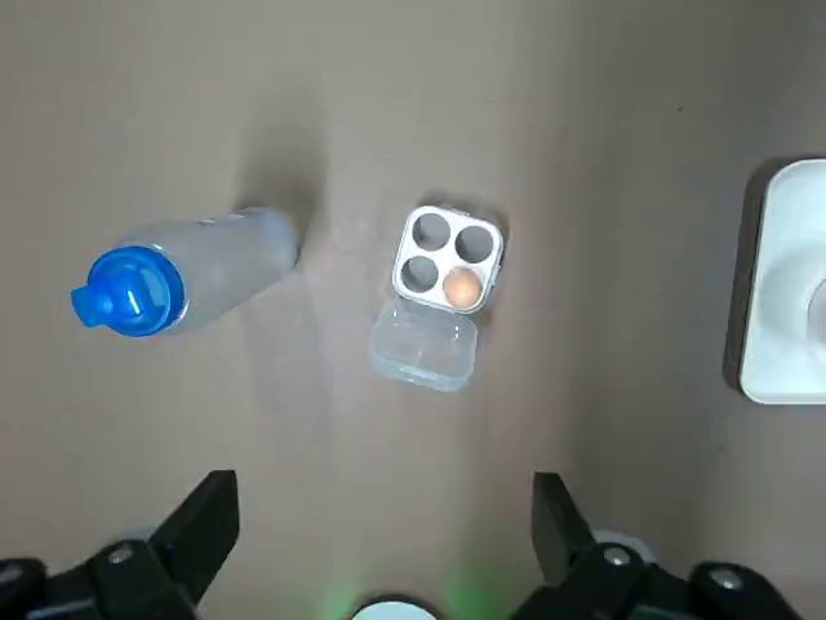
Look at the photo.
Question: my fingertips and the brown egg: how far apart?
A. 209 mm
B. 66 mm
C. 371 mm
D. 117 mm
Answer: C

Question: What forward distance along the approach axis separates the fingertips from the egg carton at (443,239)?
A. 718 mm
B. 394 mm
Answer: B

Question: pointing at the bottle: required horizontal and vertical move
A. left: 164 mm, down: 54 mm
B. left: 164 mm, up: 54 mm
C. right: 164 mm, down: 54 mm
D. right: 164 mm, up: 54 mm
Answer: B

Question: Please tell me if, in the camera image, the end effector must shift up or down to be aimed at the egg carton at (443,239).
A. down
B. up
Answer: B

Question: Please report the left/right offset of the egg carton at (443,239) from the gripper.
A. left: 32 mm
B. right: 32 mm
Answer: B

Question: What's the approach distance from the fingertips to the bottle?
A. 930 mm
B. 425 mm
C. 194 mm
Answer: C

